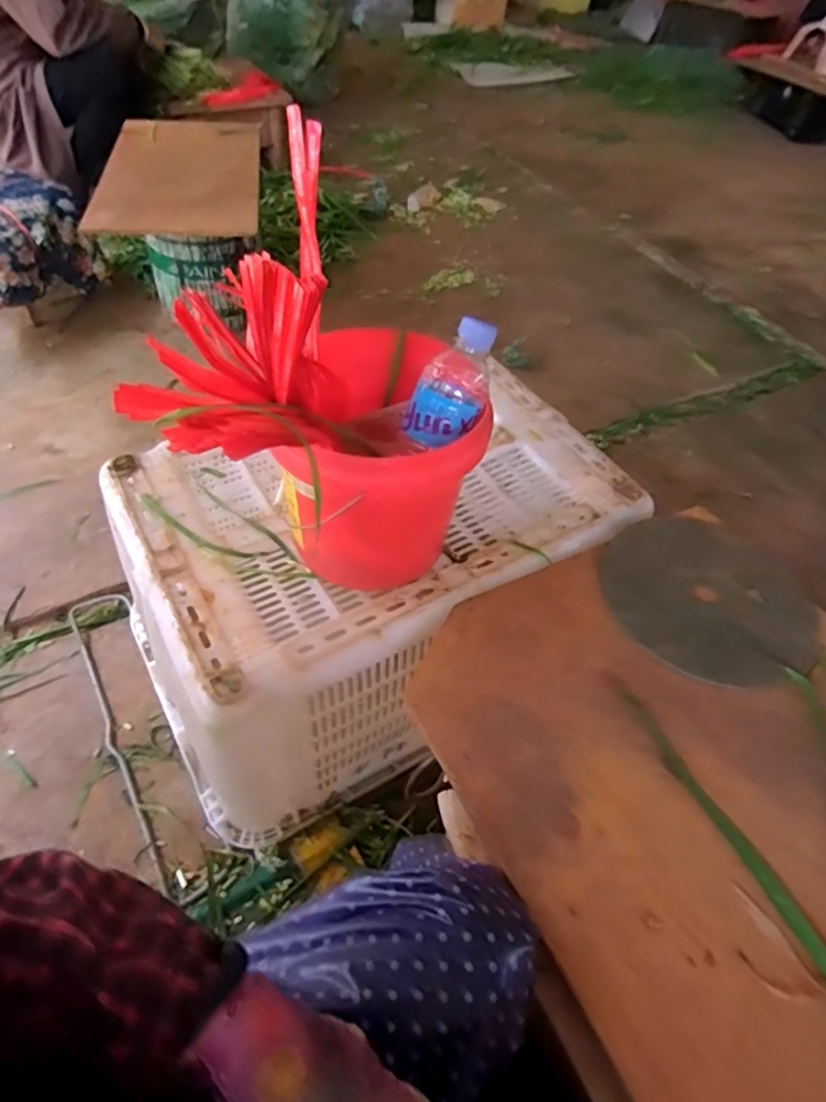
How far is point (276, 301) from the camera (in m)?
0.40
